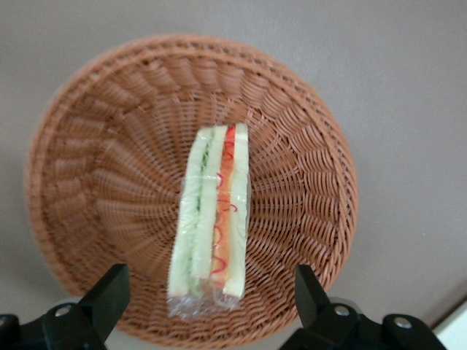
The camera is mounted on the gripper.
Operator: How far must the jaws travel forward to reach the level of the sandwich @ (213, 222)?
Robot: Close to 3.8 cm.
